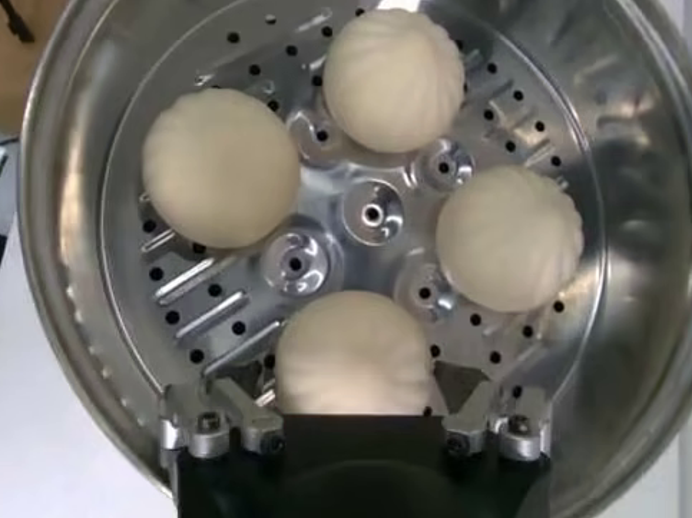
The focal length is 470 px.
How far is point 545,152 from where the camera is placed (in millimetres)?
277

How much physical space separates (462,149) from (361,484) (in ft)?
0.649

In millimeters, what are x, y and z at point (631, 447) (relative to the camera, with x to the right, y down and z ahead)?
(115, 76, 193)

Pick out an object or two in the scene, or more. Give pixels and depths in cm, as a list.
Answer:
- perforated floor (335, 231): 25.0 cm

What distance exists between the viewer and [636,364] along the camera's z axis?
0.216 m

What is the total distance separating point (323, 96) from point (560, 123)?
5.52 inches

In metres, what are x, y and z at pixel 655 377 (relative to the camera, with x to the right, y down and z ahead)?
(0.131, 0.050, 0.203)

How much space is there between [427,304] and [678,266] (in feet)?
0.375

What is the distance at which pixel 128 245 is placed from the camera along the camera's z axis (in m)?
0.226

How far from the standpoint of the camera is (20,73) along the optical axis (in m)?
1.117

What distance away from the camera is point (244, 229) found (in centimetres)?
21.7

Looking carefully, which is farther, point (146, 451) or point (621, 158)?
point (621, 158)

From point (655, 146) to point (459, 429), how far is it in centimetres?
17.9

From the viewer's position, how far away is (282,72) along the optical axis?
0.861ft

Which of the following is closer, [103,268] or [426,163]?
[103,268]

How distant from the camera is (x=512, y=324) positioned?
25.8 cm

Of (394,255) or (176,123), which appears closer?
(176,123)

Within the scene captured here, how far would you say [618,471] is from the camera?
186mm
